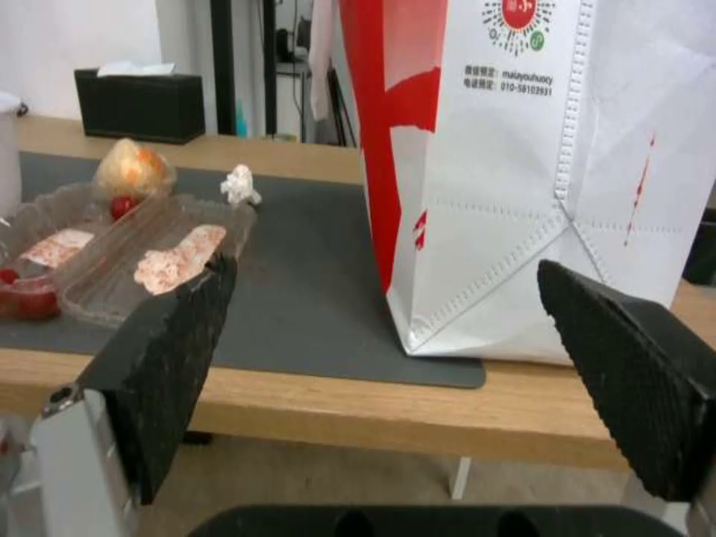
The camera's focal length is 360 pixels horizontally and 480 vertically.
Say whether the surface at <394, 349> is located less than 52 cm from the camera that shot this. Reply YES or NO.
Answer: YES
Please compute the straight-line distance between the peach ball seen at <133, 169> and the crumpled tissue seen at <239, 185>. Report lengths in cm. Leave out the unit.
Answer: 13.3
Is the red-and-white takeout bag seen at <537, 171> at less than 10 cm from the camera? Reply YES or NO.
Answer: NO
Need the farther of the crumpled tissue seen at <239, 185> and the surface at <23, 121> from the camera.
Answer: surface at <23, 121>
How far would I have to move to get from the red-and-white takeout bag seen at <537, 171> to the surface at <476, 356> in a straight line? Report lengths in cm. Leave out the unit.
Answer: 11.3
